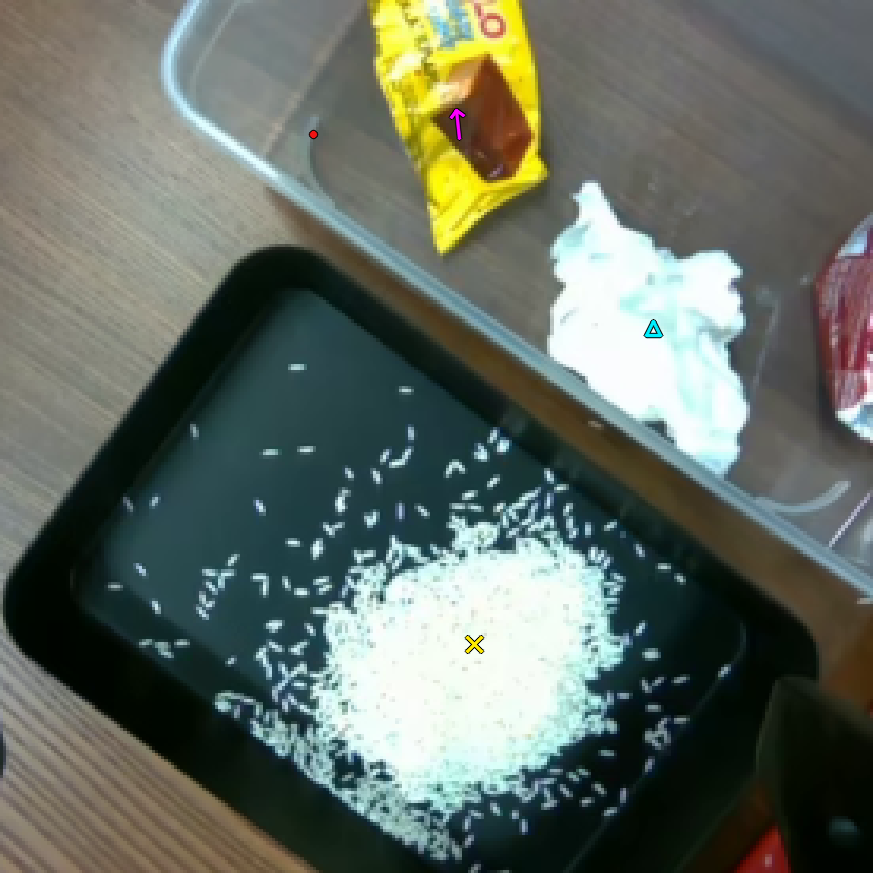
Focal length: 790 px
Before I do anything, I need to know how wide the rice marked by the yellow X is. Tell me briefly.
132 millimetres or so.
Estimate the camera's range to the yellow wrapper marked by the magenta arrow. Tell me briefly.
284 millimetres from the camera.
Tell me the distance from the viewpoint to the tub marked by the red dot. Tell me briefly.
328 millimetres from the camera.
